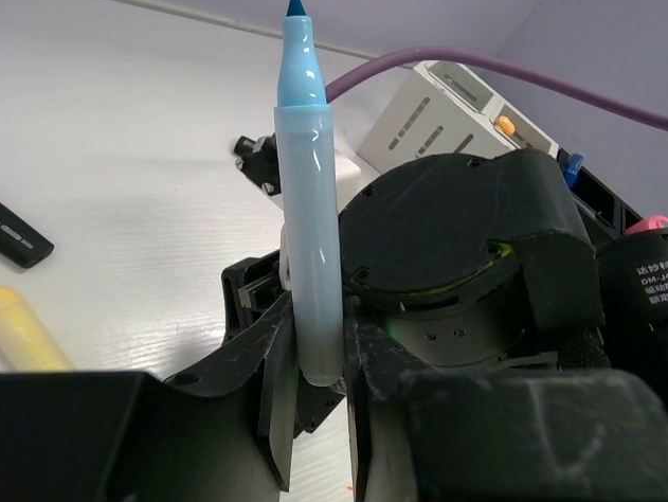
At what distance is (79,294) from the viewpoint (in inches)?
11.04

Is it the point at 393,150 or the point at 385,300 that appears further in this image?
the point at 393,150

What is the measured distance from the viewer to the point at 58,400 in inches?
1.31

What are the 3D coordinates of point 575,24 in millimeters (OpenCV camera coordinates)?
(438, -410, 743)

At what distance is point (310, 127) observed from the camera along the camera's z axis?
0.11 meters

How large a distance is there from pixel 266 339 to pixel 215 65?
478mm

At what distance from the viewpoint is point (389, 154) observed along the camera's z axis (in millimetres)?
506

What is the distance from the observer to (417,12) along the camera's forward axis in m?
0.71

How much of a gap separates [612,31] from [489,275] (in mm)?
824

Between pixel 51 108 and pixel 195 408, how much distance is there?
411 millimetres

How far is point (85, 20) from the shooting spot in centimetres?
43.3

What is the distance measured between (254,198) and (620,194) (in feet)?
2.13

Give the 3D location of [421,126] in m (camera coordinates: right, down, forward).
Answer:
(0.099, -0.140, 0.467)

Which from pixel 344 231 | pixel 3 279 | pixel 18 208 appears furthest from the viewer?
pixel 18 208

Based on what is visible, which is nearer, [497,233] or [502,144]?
[497,233]

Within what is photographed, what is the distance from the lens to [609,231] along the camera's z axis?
432mm

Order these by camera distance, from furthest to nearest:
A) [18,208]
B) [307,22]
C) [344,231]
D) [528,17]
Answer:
[528,17] > [18,208] > [344,231] > [307,22]

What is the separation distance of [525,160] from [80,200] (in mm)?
322

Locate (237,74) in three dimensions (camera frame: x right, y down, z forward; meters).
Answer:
(-0.116, -0.213, 0.502)

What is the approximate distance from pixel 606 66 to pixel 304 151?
0.82 m

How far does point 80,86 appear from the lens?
0.38 m

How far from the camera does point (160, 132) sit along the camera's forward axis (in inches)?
15.52

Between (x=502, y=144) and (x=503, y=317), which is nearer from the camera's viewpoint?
(x=503, y=317)
